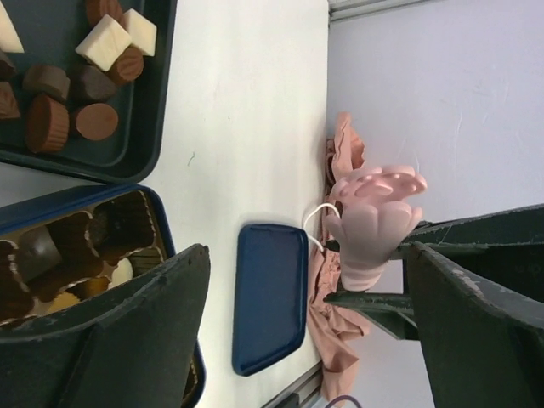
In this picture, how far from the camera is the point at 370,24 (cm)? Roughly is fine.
78cm

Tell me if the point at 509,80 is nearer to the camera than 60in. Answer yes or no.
yes

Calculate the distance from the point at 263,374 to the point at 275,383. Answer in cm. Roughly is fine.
4cm

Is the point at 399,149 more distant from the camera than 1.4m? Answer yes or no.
no

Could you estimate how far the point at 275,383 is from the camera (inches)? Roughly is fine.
21in

